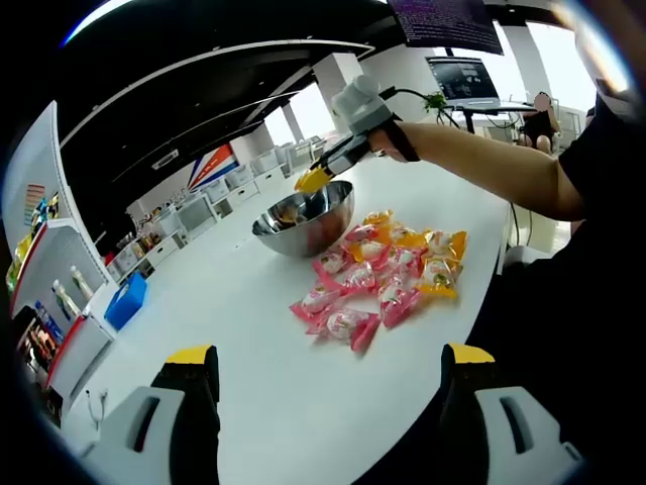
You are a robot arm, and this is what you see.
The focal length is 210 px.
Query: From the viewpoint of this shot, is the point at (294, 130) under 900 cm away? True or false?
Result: true
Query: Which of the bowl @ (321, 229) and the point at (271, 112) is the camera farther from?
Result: point at (271, 112)
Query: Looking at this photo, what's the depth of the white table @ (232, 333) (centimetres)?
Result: 28.6
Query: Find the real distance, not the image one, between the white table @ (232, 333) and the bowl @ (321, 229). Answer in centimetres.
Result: 21.4
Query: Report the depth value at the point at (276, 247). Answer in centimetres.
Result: 33.1
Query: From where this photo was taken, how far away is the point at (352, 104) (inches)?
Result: 9.5
